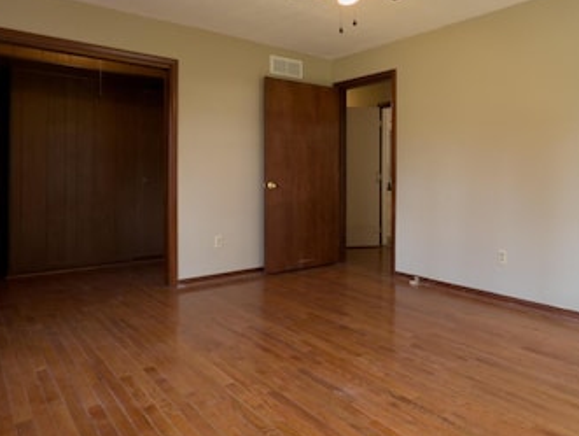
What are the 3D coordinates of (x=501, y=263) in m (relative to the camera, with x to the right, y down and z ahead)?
(1.83, 0.40, 3.53)

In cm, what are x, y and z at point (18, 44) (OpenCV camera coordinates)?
(-205, -141, 405)

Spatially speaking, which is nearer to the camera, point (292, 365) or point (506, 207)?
point (292, 365)

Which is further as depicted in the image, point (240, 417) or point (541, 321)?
point (541, 321)

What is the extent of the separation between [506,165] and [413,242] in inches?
53.0

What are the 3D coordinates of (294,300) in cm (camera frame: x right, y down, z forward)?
(11, 70, 404)

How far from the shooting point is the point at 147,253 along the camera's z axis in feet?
21.1

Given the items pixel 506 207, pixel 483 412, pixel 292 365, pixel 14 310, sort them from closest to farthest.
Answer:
pixel 483 412 → pixel 292 365 → pixel 506 207 → pixel 14 310

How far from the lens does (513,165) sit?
3.35 meters

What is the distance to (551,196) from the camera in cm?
307

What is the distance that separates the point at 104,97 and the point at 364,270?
3.79m

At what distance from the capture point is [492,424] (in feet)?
6.20

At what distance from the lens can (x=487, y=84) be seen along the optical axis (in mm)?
3518

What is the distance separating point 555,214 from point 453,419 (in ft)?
6.36

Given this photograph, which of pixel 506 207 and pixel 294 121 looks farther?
pixel 294 121

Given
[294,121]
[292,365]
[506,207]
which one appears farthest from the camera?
[294,121]

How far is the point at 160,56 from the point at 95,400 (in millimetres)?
3088

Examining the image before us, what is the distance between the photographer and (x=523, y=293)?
3.35 metres

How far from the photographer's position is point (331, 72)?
5.39 m

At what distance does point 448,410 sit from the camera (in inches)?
80.2

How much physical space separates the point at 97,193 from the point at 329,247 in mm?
2895

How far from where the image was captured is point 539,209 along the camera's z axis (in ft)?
10.4

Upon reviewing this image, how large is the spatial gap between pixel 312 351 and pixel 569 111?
251 centimetres
